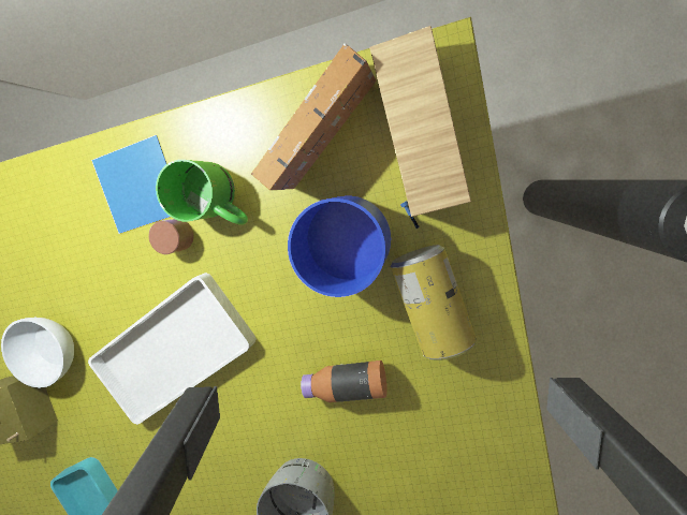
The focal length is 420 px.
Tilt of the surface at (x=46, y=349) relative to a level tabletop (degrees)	0
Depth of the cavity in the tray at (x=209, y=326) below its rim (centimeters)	2
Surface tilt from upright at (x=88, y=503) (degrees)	90
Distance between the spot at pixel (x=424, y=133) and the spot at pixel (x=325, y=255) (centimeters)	20
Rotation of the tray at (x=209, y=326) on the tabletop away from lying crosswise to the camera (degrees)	36
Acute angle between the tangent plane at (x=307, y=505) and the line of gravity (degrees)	90
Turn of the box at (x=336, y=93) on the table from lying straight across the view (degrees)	51
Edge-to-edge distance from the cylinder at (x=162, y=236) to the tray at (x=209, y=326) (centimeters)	4
